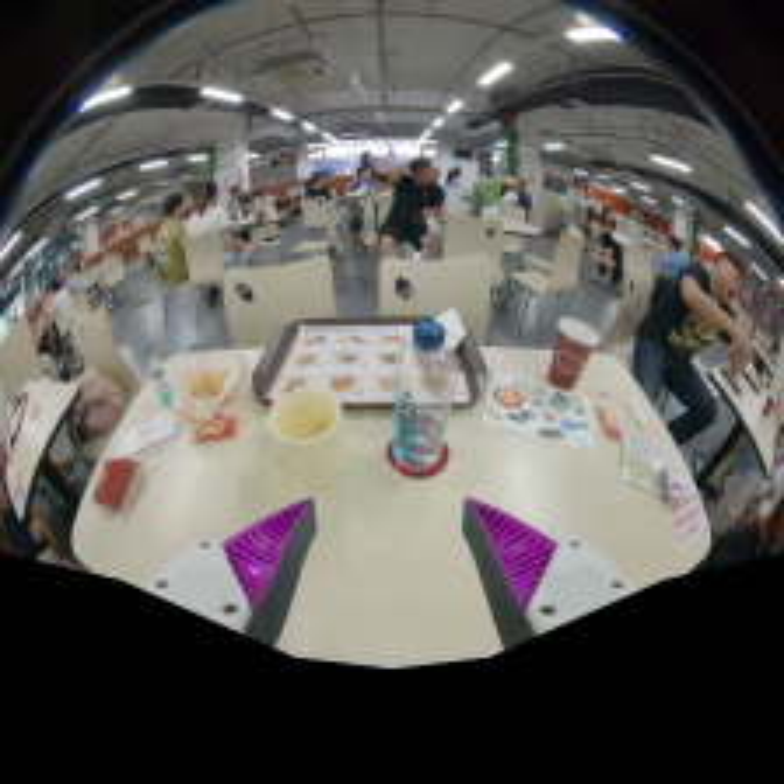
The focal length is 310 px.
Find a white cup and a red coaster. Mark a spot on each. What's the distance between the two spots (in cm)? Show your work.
White cup: at (302, 425), depth ≈ 40.7 cm
Red coaster: at (442, 463), depth ≈ 42.2 cm
Offset in the image plane ≈ 20.2 cm
Depth offset = 42.2 − 40.7 = 1.5 cm
Total distance = √(offset in the image plane² + depth offset²) = √(20.2² + 1.5²) = 20.3 cm
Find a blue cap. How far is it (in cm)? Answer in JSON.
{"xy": [428, 337], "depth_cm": 28.2}
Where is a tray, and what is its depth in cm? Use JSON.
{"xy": [470, 358], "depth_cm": 57.0}
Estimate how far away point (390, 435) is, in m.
0.462
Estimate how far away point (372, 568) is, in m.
0.307
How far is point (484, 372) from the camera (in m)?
0.540
